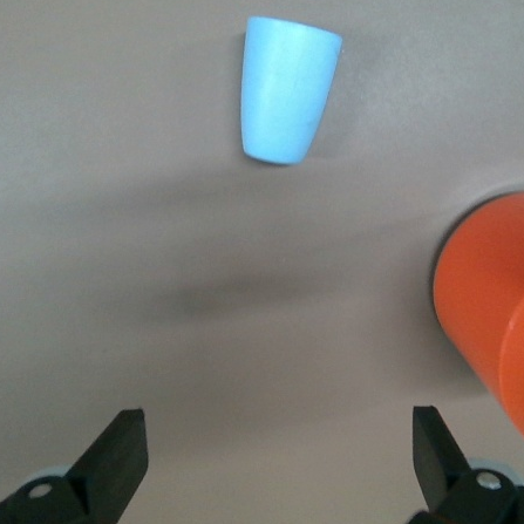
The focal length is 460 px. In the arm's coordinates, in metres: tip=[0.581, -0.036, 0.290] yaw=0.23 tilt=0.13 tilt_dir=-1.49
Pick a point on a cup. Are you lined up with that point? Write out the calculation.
Cup: at (287, 89)
Spot straight below the gripper: (301, 237)
Gap right in the picture ~ -0.008 m
Gap up in the picture ~ 0.132 m
Picture right, in the arm's axes = (cos(yaw), sin(yaw)) = (cos(0.23), sin(0.23)) = (0.974, 0.228)
Picture up, in the arm's axes = (-sin(yaw), cos(yaw)) = (-0.228, 0.974)
Move = gap right * picture right + gap up * picture up = -0.008 * (0.974, 0.228) + 0.132 * (-0.228, 0.974) = (-0.038, 0.127) m
Target = tip + move = (0.581, -0.036) + (-0.038, 0.127) = (0.543, 0.091) m
Length of the move = sqrt((-0.038)**2 + 0.127**2) = 0.133 m
Lined up (within 0.02 m)? 0.133 >= 0.02, so no
